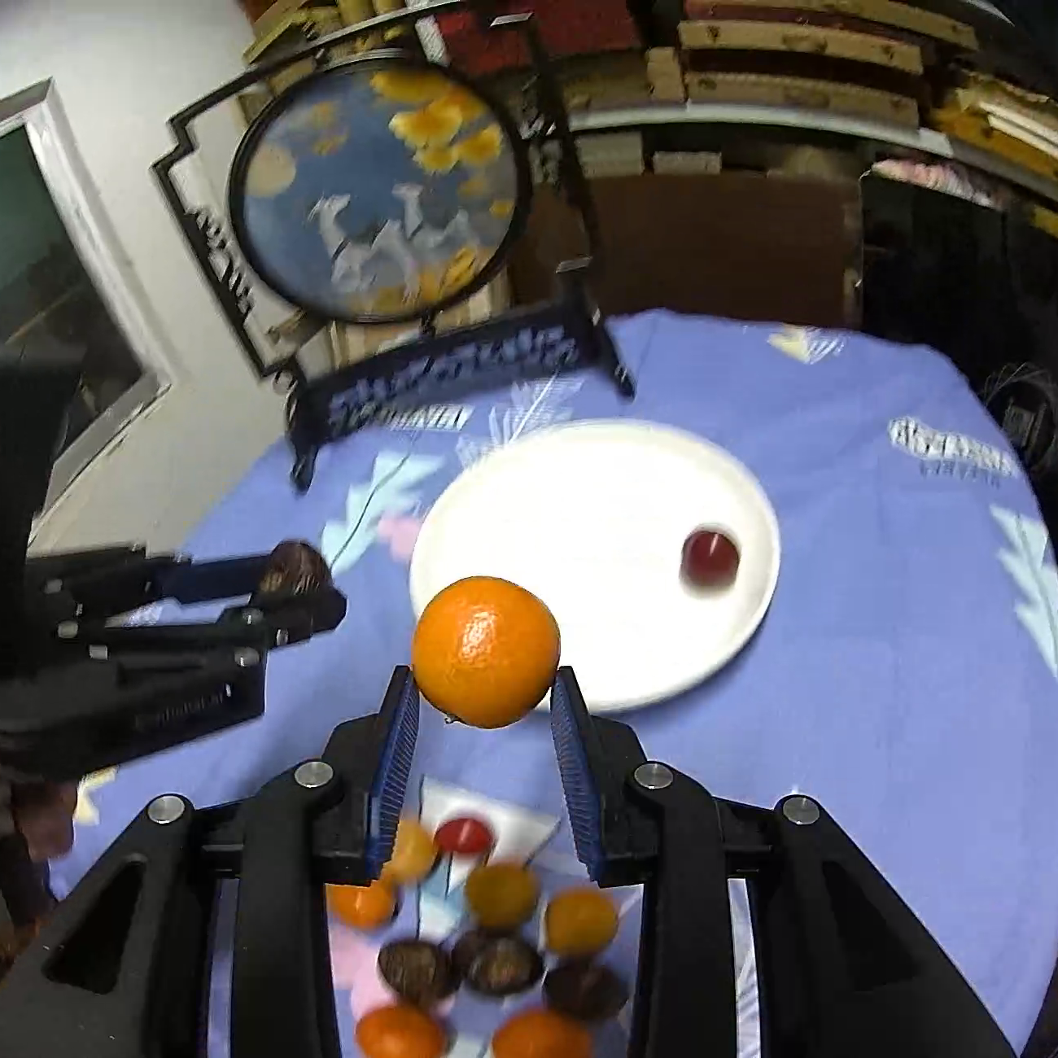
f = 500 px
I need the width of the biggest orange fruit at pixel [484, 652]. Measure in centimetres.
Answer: around 3.3 cm
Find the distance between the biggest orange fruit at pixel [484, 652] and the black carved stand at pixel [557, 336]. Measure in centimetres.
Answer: around 49.8 cm
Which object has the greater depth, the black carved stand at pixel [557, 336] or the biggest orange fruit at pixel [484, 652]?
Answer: the black carved stand
